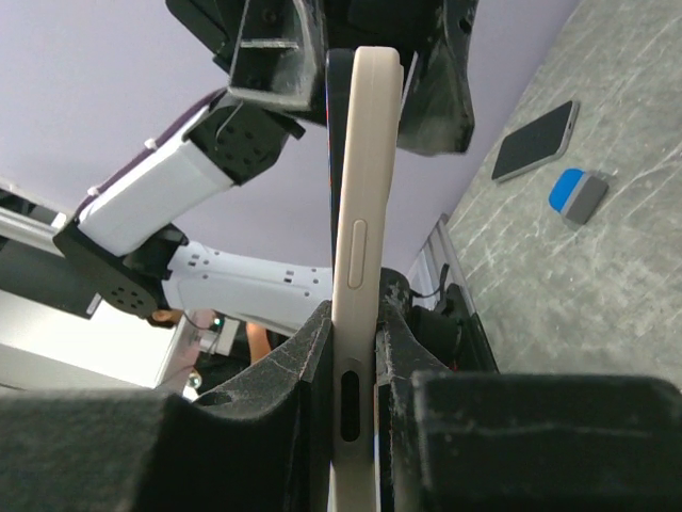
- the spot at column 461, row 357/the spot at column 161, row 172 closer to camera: The spot at column 161, row 172.
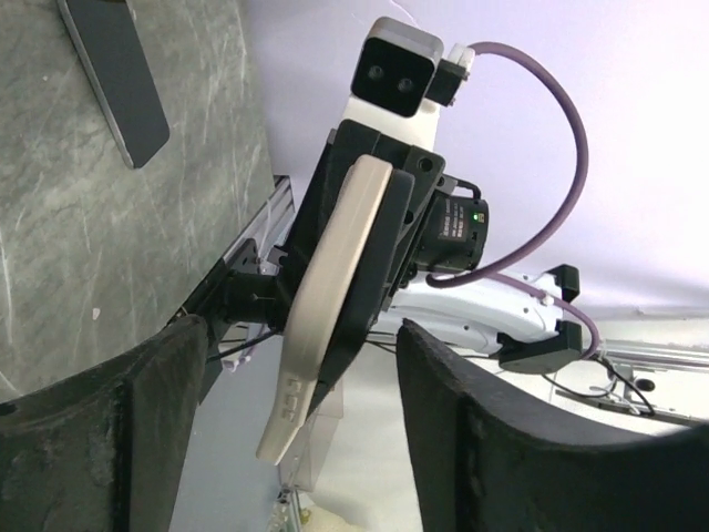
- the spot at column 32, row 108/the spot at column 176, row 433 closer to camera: The spot at column 176, row 433.
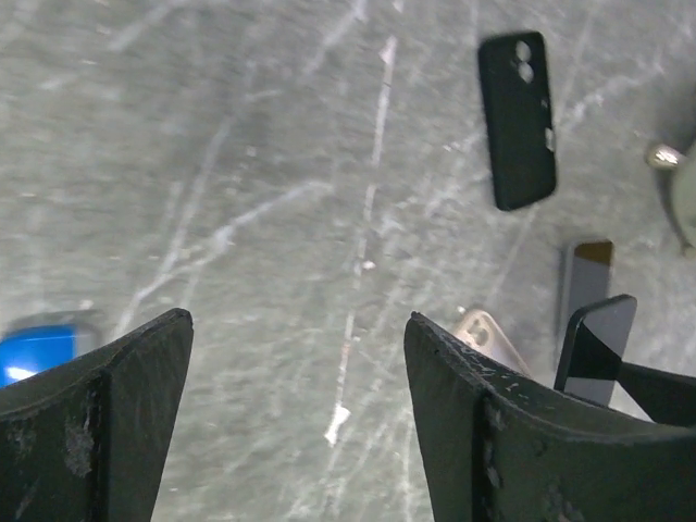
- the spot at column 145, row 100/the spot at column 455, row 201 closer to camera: The spot at column 145, row 100.
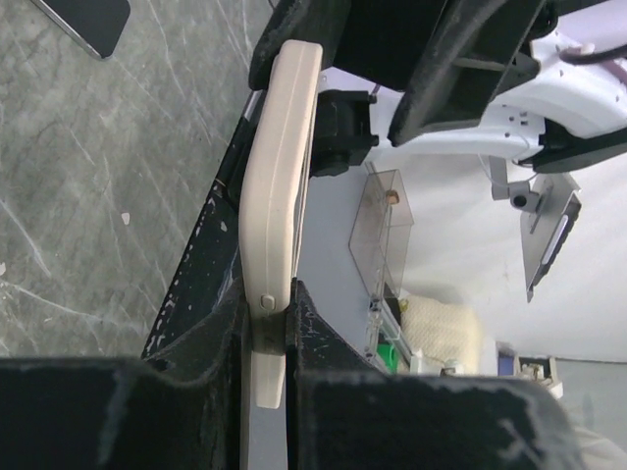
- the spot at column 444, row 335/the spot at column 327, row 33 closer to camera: The spot at column 327, row 33.
